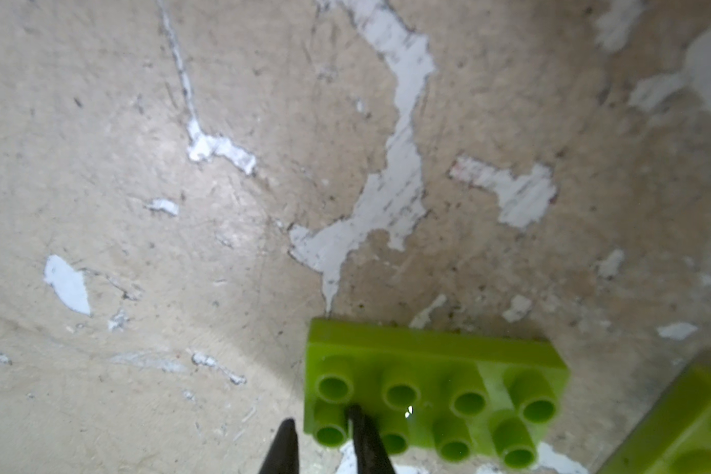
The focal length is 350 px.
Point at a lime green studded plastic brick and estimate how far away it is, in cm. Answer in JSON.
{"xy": [457, 394], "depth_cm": 8.1}
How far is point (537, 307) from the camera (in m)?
0.087
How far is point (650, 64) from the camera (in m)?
0.064
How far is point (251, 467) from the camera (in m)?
0.123
